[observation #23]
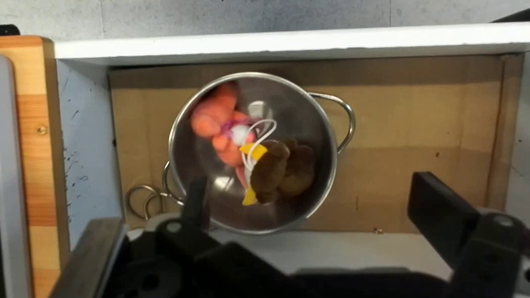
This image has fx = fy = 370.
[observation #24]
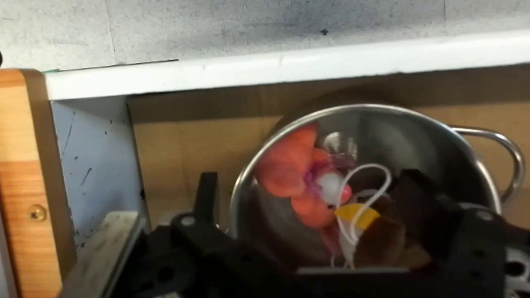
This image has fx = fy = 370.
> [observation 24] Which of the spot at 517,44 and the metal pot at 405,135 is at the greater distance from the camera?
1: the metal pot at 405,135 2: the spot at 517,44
1
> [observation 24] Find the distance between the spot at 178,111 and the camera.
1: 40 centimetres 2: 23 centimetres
2
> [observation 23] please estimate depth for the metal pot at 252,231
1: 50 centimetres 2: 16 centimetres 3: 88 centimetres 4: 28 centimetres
4
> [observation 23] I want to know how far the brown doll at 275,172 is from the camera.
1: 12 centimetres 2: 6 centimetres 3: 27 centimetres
3
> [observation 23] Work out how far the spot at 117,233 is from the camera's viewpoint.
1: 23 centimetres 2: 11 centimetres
2
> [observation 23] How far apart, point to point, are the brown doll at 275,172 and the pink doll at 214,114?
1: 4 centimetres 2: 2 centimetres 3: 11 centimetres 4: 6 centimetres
4
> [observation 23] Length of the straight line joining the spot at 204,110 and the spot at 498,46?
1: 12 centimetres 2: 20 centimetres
2
